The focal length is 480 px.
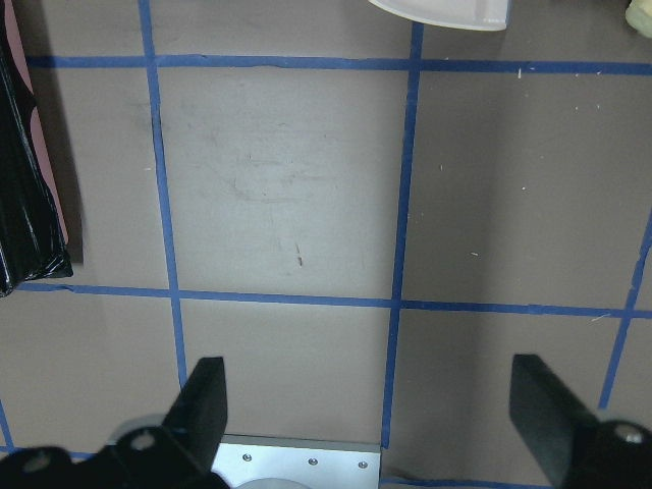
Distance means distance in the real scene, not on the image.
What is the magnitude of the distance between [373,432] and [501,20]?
17.82 inches

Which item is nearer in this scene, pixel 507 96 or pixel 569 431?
pixel 569 431

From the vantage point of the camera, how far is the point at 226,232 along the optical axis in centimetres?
48.5

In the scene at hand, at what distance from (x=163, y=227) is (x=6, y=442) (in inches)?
15.21

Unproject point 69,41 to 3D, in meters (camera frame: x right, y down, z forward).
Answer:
(-0.239, -0.183, 0.428)

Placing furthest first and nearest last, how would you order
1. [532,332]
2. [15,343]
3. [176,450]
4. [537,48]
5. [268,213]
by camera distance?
[15,343]
[532,332]
[268,213]
[537,48]
[176,450]

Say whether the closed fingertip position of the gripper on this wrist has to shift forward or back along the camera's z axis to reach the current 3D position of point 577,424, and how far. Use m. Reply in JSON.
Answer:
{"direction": "back", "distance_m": 0.051}

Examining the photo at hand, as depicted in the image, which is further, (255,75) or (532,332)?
(532,332)

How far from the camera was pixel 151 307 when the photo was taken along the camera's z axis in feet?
1.712

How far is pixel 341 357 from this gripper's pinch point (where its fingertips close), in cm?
38.1

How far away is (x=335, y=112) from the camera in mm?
437

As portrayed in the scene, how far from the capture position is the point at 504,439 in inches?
21.96

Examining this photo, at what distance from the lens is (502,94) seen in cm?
42.4

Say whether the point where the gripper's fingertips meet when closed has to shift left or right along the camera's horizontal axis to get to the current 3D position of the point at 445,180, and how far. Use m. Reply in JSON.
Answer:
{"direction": "right", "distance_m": 0.095}

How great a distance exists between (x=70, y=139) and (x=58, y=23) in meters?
0.102

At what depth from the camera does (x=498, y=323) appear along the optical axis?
1.652 feet

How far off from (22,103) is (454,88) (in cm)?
38.0

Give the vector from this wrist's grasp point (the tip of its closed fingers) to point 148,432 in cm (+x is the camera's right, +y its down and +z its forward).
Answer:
(-5.0, 0.0, -6.1)

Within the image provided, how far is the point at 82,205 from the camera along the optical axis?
0.484 metres

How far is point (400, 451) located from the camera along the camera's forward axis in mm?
573

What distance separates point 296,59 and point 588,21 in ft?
0.818

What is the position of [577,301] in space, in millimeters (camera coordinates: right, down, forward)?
(250, 59, 490)

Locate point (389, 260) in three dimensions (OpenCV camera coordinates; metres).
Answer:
(0.057, 0.017, 0.486)

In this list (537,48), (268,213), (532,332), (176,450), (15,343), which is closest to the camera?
(176,450)

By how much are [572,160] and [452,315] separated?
191 mm

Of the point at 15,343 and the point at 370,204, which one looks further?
the point at 15,343

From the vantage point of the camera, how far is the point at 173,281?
20.02 inches
